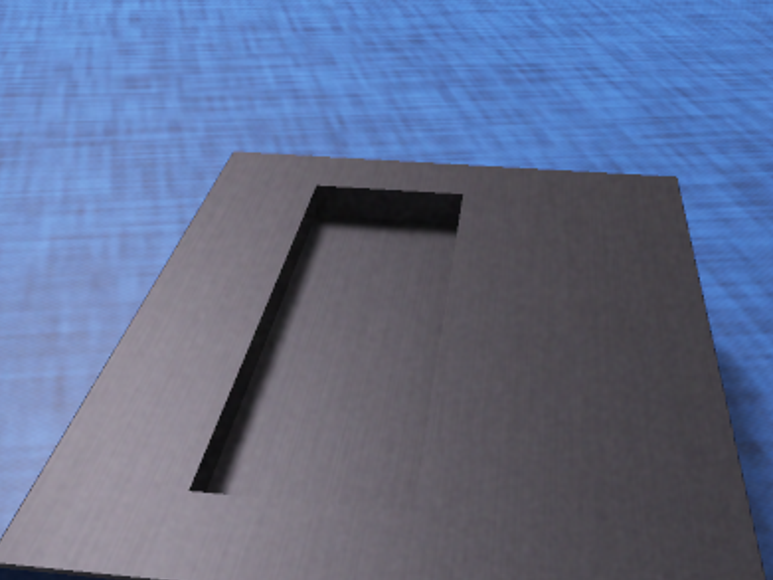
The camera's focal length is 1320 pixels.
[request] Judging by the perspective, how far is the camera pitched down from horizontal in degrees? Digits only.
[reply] 26
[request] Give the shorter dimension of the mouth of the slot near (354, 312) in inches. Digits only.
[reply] 1.5
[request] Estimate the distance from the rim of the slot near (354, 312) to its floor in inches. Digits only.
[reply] 0.3
